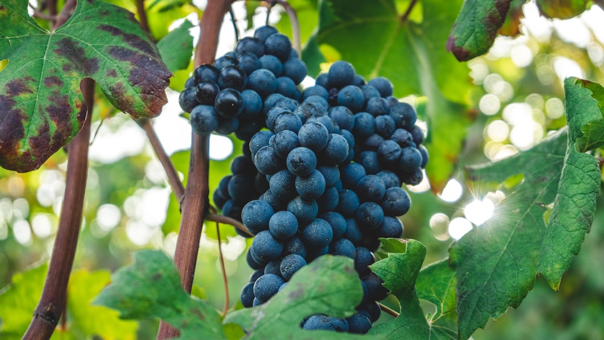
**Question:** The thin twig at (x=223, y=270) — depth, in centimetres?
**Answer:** 40.6

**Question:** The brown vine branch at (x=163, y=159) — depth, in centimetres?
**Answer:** 39.8

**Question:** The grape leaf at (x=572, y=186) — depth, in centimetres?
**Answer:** 35.0

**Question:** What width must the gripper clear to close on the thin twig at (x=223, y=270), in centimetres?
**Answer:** 0.2

